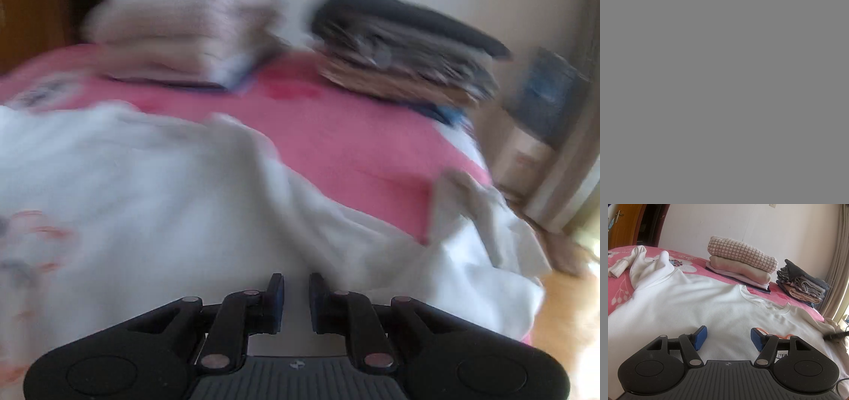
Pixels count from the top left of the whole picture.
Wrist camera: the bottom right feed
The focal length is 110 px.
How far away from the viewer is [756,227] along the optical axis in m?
1.082

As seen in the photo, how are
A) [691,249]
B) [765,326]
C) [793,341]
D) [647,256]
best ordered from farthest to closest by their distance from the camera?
[691,249] → [647,256] → [765,326] → [793,341]

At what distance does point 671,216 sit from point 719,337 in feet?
5.676

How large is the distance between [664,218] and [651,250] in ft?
3.936

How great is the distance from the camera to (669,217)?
3.462ft

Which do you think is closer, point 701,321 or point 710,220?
point 701,321

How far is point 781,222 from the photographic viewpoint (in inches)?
39.70

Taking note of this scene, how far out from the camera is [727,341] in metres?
0.140

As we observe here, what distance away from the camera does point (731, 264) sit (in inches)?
15.66

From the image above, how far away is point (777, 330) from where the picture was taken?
7.78 inches

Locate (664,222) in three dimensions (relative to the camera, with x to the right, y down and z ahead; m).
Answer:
(-0.915, -1.156, 1.087)

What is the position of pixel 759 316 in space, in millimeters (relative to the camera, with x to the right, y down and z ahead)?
(62, 25, 226)

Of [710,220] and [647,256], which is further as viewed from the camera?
[710,220]

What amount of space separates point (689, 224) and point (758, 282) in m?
1.310

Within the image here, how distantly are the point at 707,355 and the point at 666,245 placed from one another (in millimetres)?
1670

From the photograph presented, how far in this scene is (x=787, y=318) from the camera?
0.865ft

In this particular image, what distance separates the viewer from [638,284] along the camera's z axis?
12.5cm
